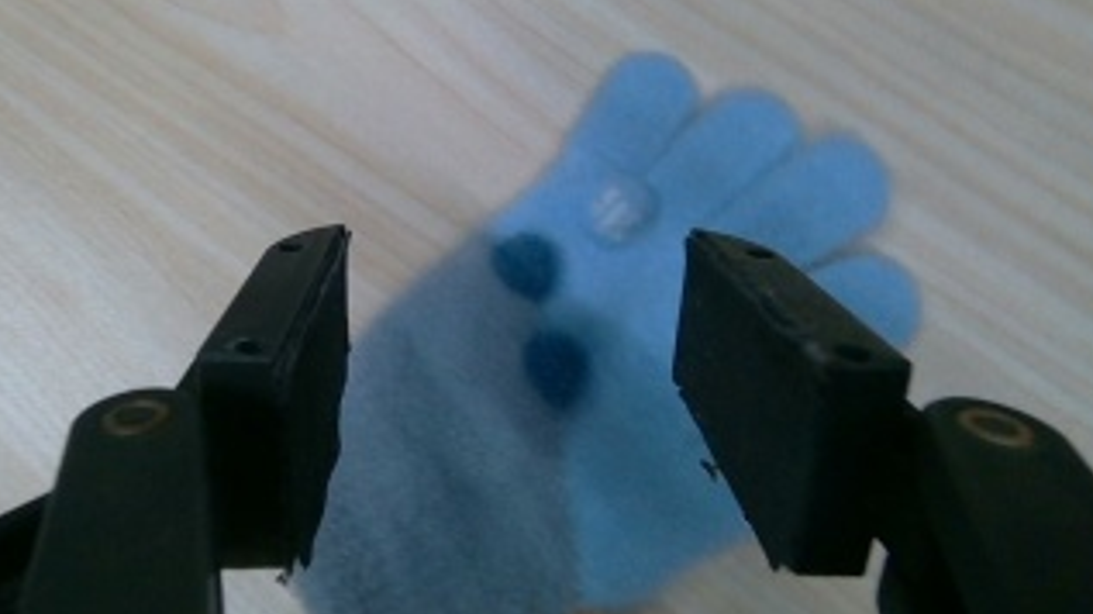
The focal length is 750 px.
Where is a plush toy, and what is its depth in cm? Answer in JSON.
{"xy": [529, 501], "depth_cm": 14.2}
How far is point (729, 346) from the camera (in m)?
0.088
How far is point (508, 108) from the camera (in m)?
0.159
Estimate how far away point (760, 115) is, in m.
0.153
